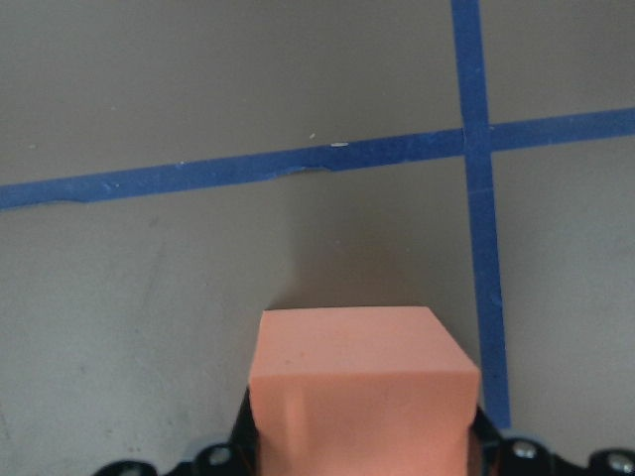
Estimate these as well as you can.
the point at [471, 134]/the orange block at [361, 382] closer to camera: The orange block at [361, 382]
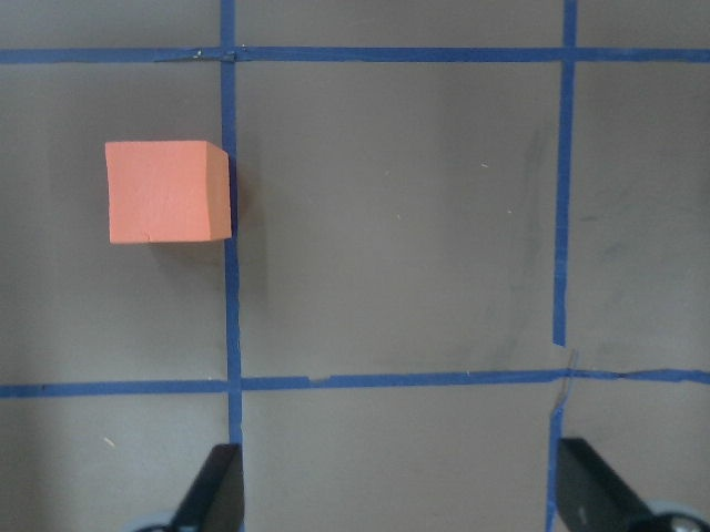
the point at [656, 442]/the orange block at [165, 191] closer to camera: The orange block at [165, 191]
